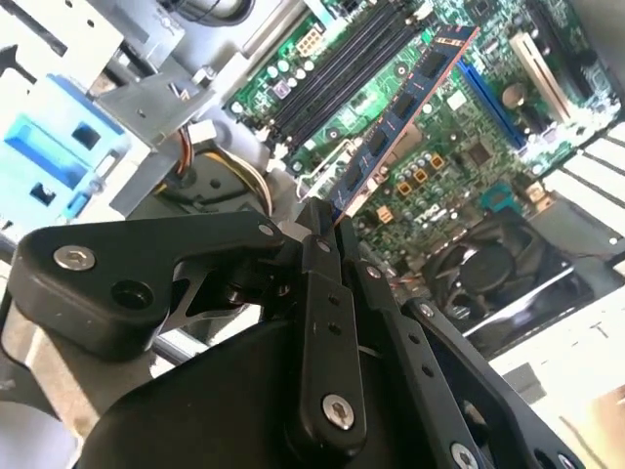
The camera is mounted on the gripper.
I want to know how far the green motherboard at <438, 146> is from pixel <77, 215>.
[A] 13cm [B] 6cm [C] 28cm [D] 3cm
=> C
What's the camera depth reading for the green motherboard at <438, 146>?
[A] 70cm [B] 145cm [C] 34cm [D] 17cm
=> C
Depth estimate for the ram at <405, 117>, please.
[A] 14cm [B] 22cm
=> A
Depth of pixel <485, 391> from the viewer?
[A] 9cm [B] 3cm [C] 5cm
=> A
